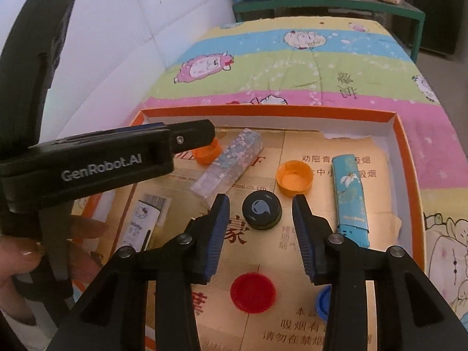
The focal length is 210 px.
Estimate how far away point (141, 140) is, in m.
0.075
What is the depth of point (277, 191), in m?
0.166
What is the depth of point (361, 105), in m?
0.222
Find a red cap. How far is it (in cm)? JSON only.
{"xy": [252, 290], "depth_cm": 11.4}
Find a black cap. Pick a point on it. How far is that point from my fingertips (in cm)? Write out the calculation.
Where the fingertips would meet: pixel (264, 202), depth ≈ 12.9 cm
Black cap: pixel (261, 207), depth ≈ 14.6 cm
Ahead = object depth - fingertip depth = 14.6 - 12.9 = 1.7 cm
Right of the fingertips ≈ -0.2 cm
Down from the fingertips ≈ 0.8 cm
Distance = √(ahead² + right² + down²) = √(1.7² + (-0.2)² + 0.8²) = 1.9 cm
